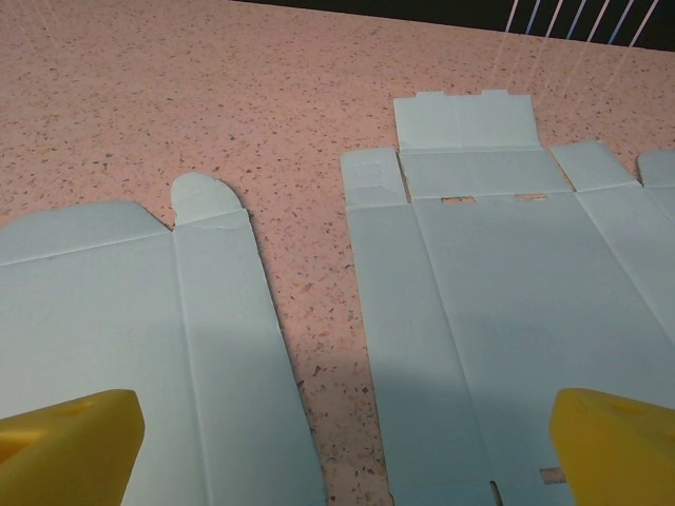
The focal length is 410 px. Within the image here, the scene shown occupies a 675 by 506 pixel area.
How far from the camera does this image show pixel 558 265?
0.699ft

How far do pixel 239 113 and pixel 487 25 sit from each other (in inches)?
10.13

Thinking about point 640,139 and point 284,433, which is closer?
point 284,433

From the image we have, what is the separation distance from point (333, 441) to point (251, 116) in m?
0.224

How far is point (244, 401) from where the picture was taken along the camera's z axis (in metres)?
0.167

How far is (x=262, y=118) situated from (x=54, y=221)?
14.4 cm

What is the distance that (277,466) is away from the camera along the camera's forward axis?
0.152m

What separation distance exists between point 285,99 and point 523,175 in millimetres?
176

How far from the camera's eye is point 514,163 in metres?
0.262

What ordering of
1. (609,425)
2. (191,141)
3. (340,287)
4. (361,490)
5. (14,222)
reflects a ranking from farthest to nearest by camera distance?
1. (191,141)
2. (14,222)
3. (340,287)
4. (361,490)
5. (609,425)

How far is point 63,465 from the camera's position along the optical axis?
0.220ft

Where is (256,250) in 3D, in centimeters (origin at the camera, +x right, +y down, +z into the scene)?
(-4.3, -0.4, 21.6)

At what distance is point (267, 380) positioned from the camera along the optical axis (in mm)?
173

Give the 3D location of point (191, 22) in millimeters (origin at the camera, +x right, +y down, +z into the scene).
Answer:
(-138, -220, 384)

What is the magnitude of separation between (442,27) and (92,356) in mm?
393

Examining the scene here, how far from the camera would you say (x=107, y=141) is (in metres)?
0.271

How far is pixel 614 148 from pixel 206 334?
28.6 cm

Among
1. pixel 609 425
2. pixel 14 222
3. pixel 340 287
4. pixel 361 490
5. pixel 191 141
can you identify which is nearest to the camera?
pixel 609 425

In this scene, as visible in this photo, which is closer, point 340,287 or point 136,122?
point 340,287

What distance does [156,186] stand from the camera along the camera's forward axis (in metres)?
0.245

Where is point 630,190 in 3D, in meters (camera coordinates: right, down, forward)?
(0.177, -0.041, 0.249)

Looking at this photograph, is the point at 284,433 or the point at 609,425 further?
the point at 284,433

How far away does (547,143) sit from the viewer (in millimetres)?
279
